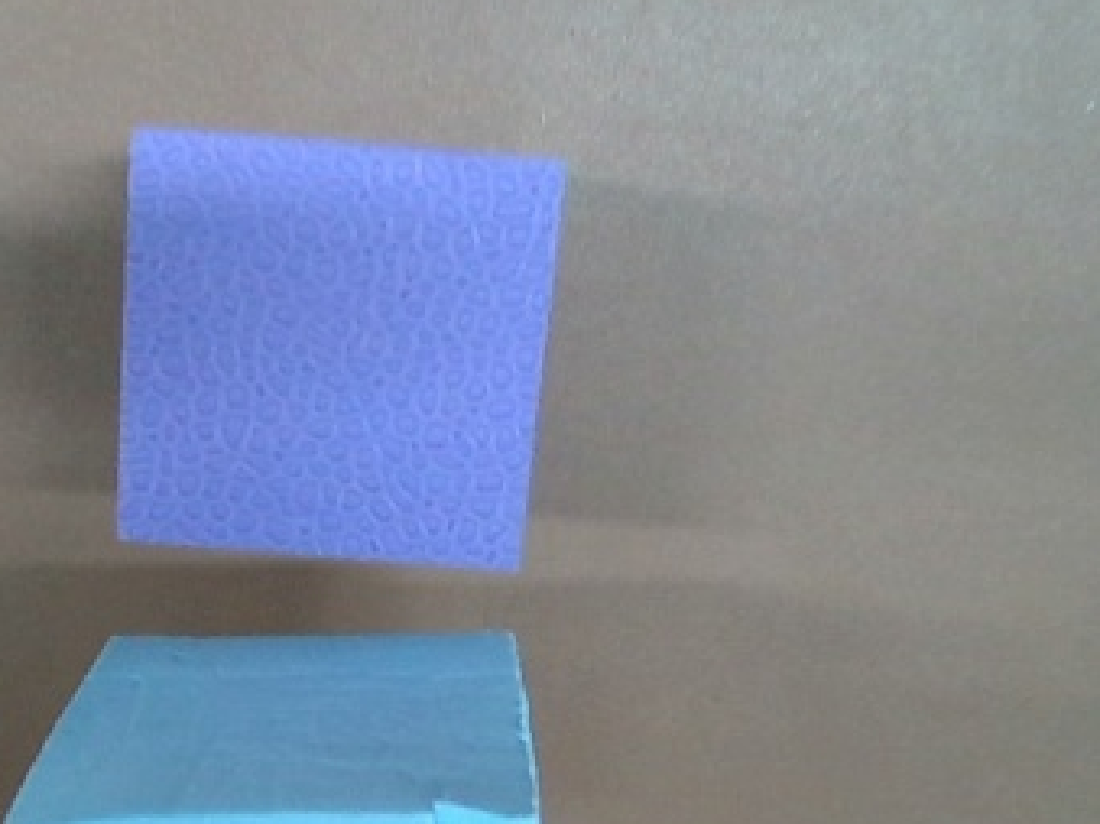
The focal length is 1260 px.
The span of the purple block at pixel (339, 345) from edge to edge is 2.3 inches.
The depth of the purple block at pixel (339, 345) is 6.8 inches.
